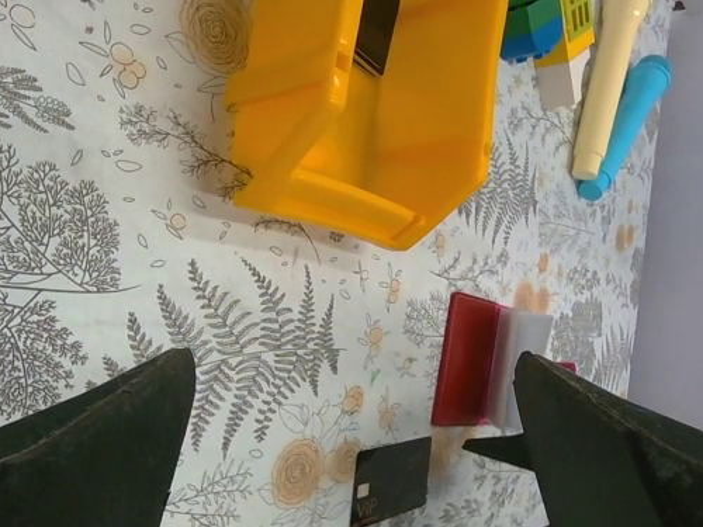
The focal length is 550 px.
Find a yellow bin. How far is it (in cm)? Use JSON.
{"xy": [369, 158], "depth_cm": 33.7}
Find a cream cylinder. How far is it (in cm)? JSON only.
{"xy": [626, 3], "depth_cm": 57.1}
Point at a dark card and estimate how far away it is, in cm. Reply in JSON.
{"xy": [391, 474], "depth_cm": 38.6}
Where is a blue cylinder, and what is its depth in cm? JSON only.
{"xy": [647, 80], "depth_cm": 64.1}
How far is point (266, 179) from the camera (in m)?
0.234
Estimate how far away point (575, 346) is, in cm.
62.7
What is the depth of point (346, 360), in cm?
34.3
